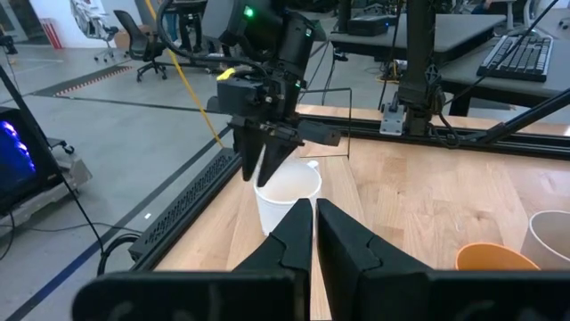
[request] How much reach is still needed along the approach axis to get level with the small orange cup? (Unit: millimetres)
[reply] 166
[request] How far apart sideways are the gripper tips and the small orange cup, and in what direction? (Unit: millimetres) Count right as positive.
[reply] 206
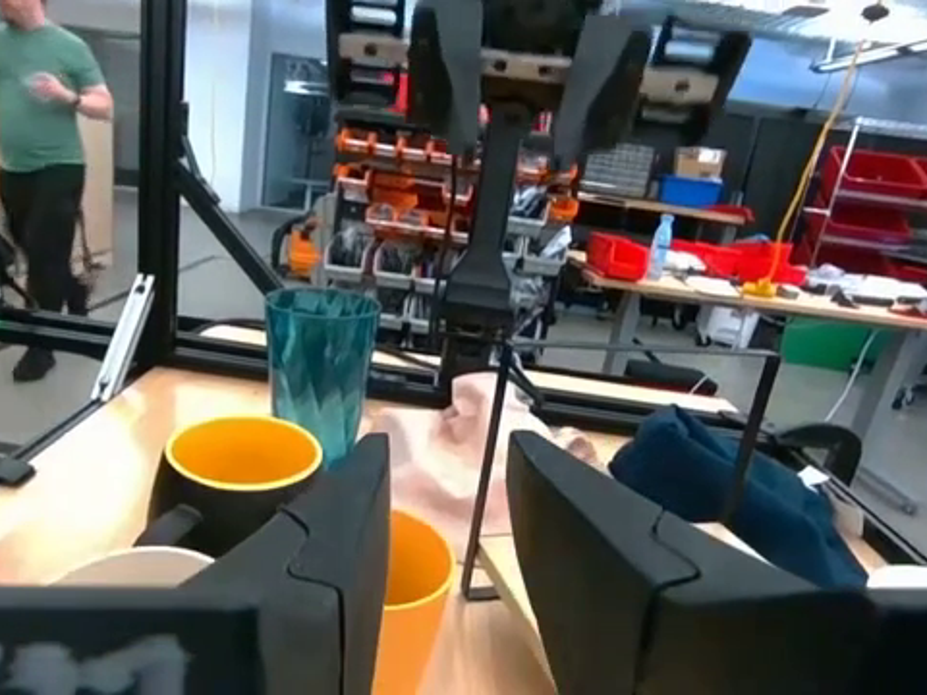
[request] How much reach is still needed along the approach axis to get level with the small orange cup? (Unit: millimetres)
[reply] 156
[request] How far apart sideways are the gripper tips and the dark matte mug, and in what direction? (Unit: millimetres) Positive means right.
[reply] -101
